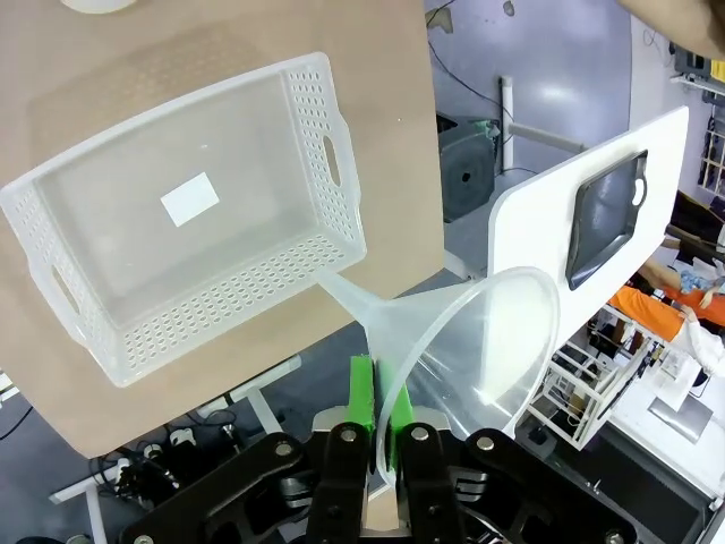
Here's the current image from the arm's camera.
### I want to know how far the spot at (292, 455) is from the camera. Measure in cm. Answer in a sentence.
Relative to the camera, the spot at (292, 455) sits at a depth of 9.5 cm.

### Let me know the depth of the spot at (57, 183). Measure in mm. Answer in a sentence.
Relative to the camera, the spot at (57, 183) sits at a depth of 288 mm.

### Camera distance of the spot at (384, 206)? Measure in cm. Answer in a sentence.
The camera is separated from the spot at (384, 206) by 51.6 cm.

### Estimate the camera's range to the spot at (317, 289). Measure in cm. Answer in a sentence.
In camera coordinates, the spot at (317, 289) has a depth of 51.0 cm.

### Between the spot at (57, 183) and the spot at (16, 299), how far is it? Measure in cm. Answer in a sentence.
The spot at (16, 299) and the spot at (57, 183) are 12.5 cm apart.

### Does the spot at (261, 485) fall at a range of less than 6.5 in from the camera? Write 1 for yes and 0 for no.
1

